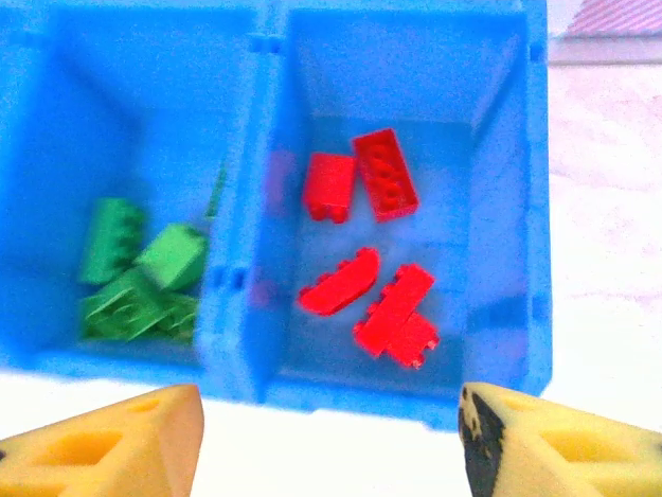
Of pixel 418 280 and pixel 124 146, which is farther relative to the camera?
pixel 124 146

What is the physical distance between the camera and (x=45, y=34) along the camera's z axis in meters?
0.25

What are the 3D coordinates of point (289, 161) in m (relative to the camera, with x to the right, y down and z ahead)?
(-0.026, -0.055, 0.266)

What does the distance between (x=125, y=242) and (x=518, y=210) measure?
0.27 m

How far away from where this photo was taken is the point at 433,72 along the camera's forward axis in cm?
27.1

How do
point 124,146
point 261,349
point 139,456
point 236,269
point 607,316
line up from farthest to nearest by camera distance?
point 124,146 → point 607,316 → point 261,349 → point 236,269 → point 139,456

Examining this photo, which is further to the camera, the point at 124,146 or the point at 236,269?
the point at 124,146

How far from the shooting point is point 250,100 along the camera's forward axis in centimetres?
22.7

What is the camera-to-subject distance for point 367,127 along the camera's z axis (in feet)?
1.08

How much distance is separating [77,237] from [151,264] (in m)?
0.05

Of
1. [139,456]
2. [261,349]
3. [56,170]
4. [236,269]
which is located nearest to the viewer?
[139,456]

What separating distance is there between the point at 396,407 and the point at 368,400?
17mm

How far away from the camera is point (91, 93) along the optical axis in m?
0.29

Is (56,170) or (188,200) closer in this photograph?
(56,170)

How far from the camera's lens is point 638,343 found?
28.8cm

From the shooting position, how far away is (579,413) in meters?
0.07

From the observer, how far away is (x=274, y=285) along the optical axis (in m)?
0.25

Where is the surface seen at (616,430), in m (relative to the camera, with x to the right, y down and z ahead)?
(0.047, 0.030, 0.068)

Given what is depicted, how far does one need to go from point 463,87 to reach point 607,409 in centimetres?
23.7

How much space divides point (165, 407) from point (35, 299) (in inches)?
8.97

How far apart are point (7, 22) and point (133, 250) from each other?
0.17m

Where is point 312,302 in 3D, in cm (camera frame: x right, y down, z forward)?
(-1.2, 3.6, 27.9)

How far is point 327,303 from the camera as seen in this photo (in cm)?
27.9
